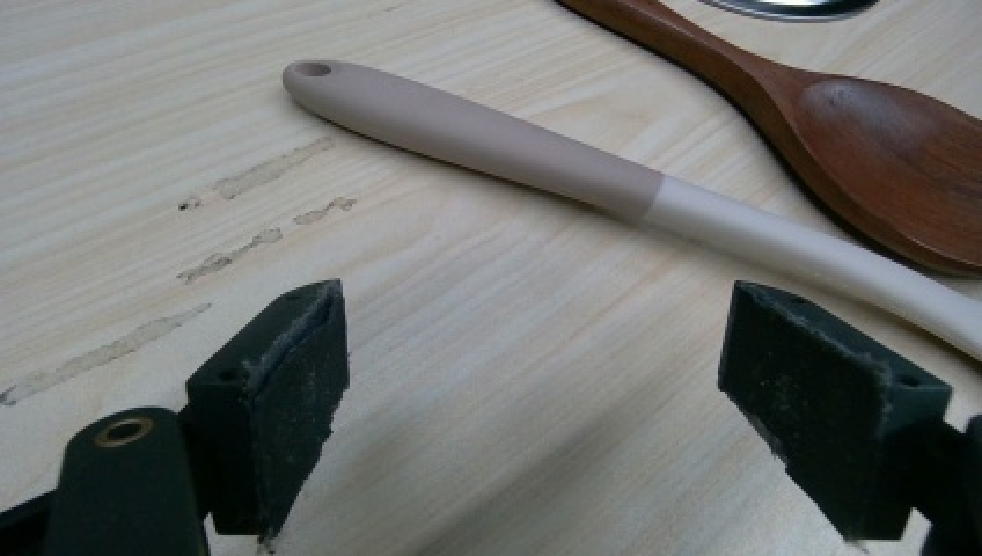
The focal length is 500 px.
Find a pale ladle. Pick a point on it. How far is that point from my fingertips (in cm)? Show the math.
Where the fingertips would meet: at (534, 311), depth ≈ 11.4 cm
Pale ladle: at (487, 133), depth ≈ 15.4 cm
Forward = object depth - fingertip depth = 15.4 - 11.4 = 4.0 cm
Right of the fingertips ≈ -1.1 cm
Down from the fingertips ≈ -5.2 cm
Total distance = √(forward² + right² + down²) = √(4.0² + (-1.1)² + (-5.2)²) = 6.7 cm
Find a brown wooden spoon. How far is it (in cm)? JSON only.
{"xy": [892, 149], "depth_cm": 17.3}
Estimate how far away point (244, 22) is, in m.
0.196
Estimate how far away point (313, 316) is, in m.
0.082
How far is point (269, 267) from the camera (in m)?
0.140
